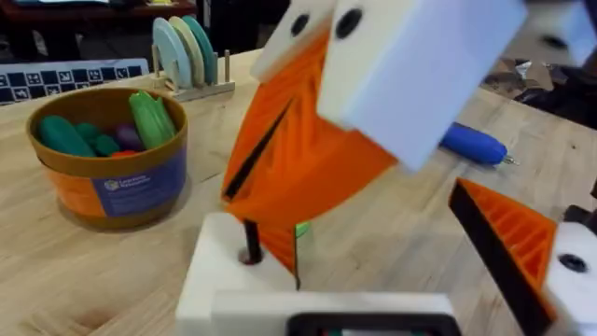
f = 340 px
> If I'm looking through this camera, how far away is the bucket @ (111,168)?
From where the picture was taken, the bucket @ (111,168) is about 287 millimetres away.
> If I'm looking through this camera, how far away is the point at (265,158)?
From where the picture was taken, the point at (265,158) is about 133 millimetres away.
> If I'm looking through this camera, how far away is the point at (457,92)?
From where the picture was taken, the point at (457,92) is about 101 millimetres away.
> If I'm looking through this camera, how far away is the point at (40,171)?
From where the picture was taken, the point at (40,171) is about 397 millimetres away.
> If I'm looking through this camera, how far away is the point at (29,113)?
From where the picture was taken, the point at (29,113) is about 488 millimetres away.
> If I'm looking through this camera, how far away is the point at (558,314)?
From where the picture was taken, the point at (558,314) is about 79 millimetres away.
